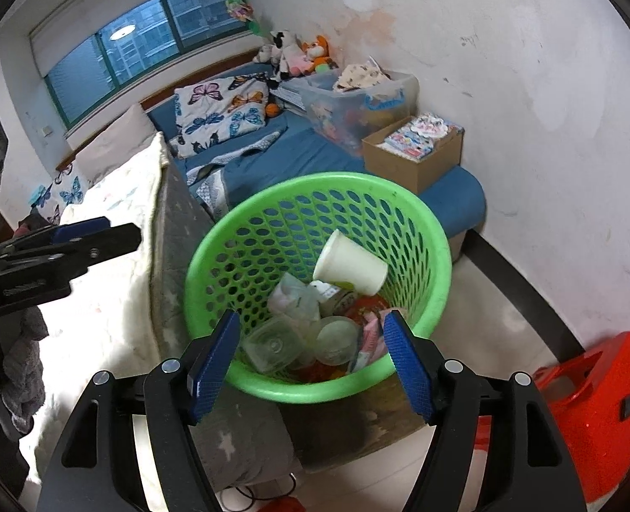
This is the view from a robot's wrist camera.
Find a quilt and give the pixel. Not visible? Then just say "none". (117, 279)
Is the camera more than 8 centimeters away from the basket located at (442, 279)? Yes or no? Not visible? Then just say "none". Yes
What distance separates the spot at pixel (212, 217) from the camera? Around 86.2 centimeters.
How far do you reckon the spot at pixel (428, 63) is from the spot at pixel (264, 349)? That's roughly 87.5 centimeters.
How far from the camera would you say the cup located at (350, 268) is? Not visible? Then just say "none". Approximately 33.3 centimeters.
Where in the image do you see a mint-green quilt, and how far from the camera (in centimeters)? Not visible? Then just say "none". none
